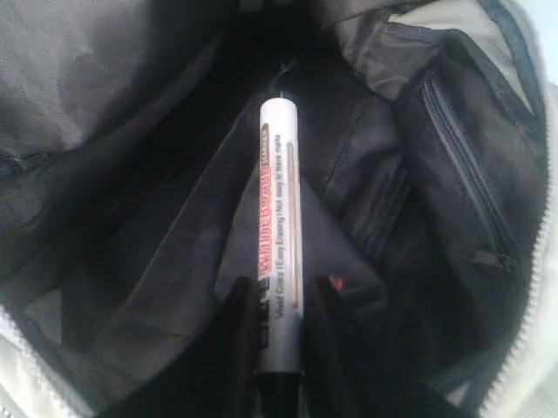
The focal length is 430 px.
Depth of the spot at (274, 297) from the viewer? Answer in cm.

About 10.4 centimeters from the camera.

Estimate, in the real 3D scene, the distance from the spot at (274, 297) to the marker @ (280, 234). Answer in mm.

Close to 16 millimeters.

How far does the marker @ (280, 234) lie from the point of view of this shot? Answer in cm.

Around 11.2 centimeters.

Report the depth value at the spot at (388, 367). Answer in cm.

I'd estimate 7.5 centimeters.

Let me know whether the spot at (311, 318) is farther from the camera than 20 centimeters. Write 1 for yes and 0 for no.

0

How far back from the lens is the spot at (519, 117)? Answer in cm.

Looks like 26.3 centimeters.

